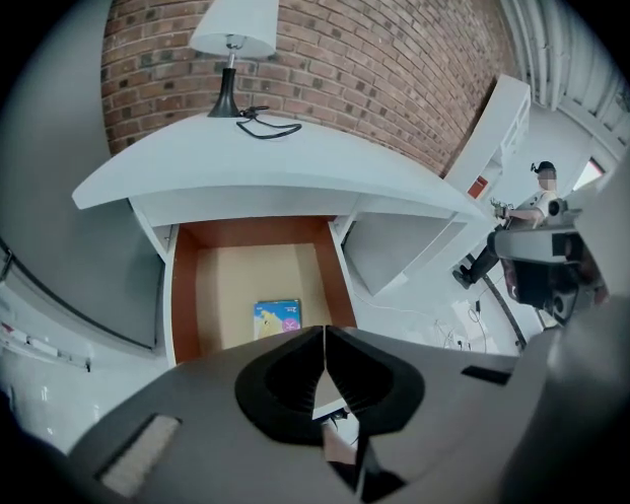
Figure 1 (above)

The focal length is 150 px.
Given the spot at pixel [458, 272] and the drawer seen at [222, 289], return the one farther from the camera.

the spot at pixel [458, 272]

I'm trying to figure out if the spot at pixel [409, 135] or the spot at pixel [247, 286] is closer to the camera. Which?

the spot at pixel [247, 286]

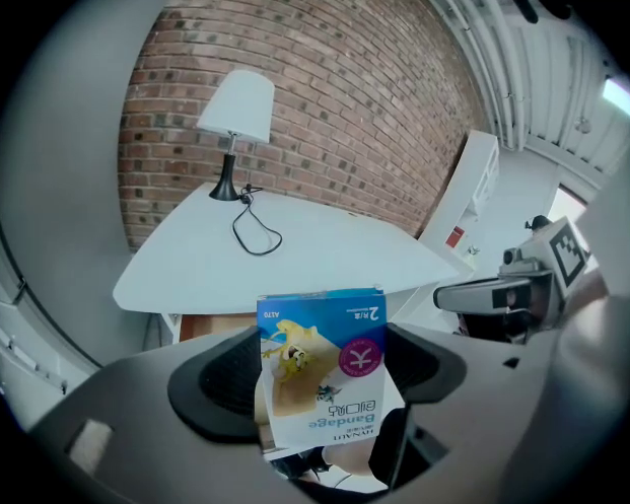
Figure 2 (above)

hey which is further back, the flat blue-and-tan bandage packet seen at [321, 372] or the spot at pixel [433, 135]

the spot at pixel [433, 135]

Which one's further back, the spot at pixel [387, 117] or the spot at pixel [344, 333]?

the spot at pixel [387, 117]

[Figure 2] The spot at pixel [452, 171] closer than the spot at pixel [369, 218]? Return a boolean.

false

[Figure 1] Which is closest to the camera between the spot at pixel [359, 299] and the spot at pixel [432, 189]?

the spot at pixel [432, 189]

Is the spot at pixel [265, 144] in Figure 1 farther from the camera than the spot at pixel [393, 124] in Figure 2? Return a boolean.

false

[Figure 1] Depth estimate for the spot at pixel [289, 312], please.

28.9 cm

